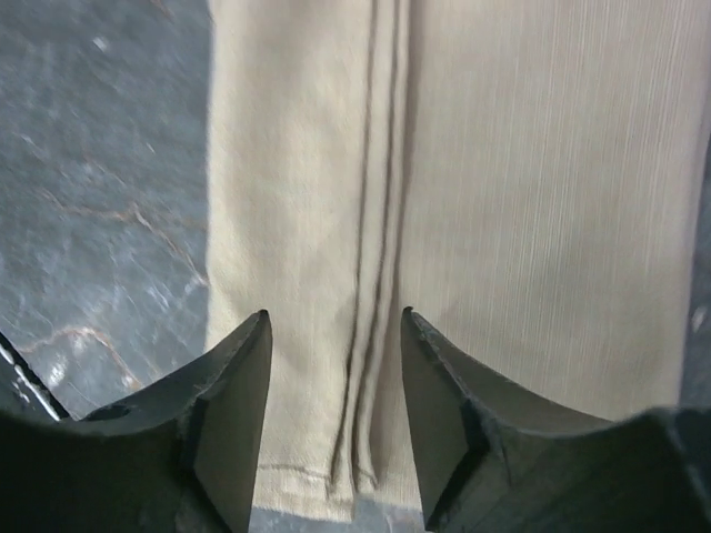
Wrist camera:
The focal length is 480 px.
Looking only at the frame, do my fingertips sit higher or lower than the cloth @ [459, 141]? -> The fingertips are lower in the frame.
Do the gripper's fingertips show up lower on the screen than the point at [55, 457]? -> No.
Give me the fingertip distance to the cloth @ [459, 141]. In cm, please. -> I estimate 7.9 cm.
